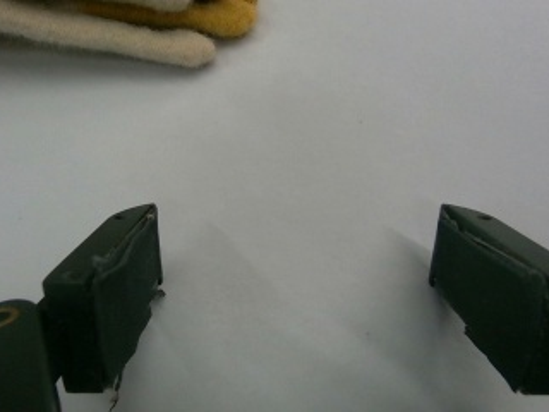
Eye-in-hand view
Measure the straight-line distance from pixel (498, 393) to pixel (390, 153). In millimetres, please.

75

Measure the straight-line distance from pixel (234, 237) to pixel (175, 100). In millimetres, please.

60

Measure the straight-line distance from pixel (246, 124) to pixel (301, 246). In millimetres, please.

49

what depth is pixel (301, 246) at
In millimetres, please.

111

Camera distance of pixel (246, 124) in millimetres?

132

